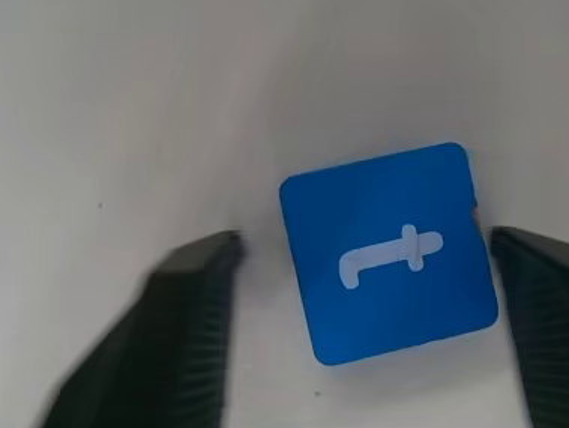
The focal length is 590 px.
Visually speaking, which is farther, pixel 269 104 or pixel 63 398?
pixel 269 104

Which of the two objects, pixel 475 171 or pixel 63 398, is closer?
pixel 63 398

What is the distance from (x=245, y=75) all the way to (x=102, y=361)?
5.6cm

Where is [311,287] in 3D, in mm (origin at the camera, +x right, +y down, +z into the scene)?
(5, 12, 97)

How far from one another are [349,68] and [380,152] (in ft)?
0.053

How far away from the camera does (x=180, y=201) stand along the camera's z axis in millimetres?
107

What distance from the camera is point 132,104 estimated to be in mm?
107

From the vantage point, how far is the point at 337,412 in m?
0.100

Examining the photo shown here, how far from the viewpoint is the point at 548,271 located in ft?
0.254

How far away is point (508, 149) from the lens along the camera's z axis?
0.105 metres

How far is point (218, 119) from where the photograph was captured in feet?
0.351

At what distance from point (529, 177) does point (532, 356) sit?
0.036 m

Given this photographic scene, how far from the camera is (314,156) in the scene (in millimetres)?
107

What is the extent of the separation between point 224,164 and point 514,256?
5.2 centimetres

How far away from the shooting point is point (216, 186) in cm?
10.7

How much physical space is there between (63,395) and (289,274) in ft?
0.147

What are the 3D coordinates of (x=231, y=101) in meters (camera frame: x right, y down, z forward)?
(-0.009, -0.020, 0.107)

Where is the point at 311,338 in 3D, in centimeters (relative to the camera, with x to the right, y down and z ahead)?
(0.5, 2.1, 9.9)

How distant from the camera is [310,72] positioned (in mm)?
106

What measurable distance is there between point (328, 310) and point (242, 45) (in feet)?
0.160

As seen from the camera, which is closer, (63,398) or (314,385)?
(63,398)
